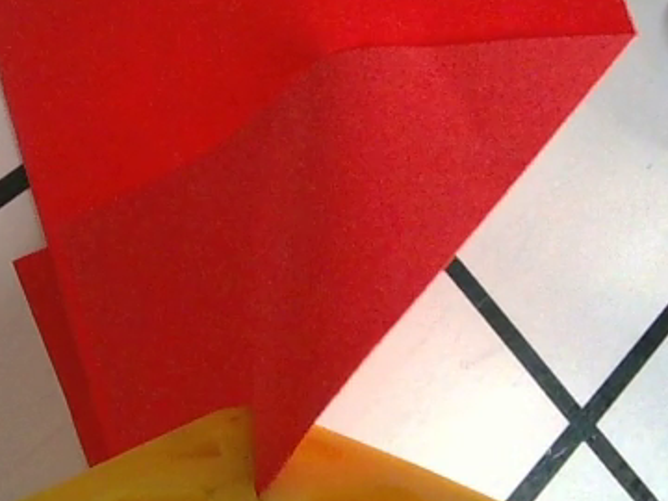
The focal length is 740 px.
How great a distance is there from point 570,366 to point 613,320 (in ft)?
0.047

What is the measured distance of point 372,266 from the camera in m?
0.085

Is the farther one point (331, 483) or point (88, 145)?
point (88, 145)

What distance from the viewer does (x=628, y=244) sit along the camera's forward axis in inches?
6.32

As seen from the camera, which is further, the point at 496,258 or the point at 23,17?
the point at 496,258

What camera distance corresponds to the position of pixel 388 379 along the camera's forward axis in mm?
136

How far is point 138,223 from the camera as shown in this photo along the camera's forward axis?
116 mm

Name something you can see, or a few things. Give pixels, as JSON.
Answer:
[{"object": "paper", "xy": [279, 106]}]

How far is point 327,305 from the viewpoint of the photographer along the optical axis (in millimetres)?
86

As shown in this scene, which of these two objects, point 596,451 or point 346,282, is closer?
point 346,282

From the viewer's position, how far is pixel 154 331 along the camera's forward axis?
0.112 m

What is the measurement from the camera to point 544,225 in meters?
0.153

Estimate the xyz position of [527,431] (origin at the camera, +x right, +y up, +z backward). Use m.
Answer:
(0.035, -0.033, -0.145)

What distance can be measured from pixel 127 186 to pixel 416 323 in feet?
0.193

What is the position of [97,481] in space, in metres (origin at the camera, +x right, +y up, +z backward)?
(-0.024, -0.023, -0.074)

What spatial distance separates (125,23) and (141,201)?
0.031m

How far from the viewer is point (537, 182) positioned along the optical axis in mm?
155

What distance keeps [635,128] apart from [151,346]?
115 mm
